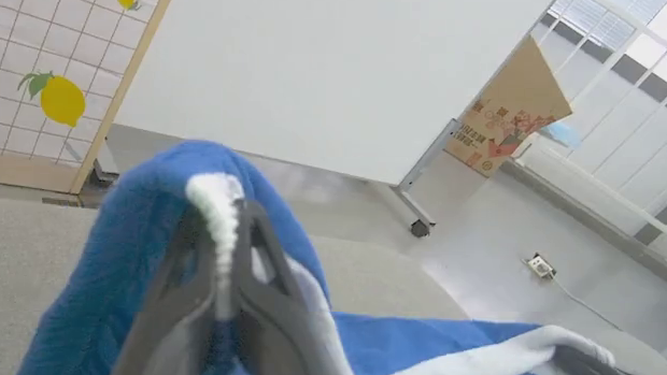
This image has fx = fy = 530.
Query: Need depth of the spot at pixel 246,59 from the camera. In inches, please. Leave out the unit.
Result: 45.3
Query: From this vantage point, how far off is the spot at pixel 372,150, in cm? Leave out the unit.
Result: 163.4
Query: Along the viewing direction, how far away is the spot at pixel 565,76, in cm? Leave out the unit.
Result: 360.2
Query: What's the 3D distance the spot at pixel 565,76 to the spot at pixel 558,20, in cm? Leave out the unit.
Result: 34.2
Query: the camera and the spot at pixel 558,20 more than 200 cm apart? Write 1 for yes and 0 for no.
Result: 1
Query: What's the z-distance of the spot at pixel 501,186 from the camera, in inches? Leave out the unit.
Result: 126.3
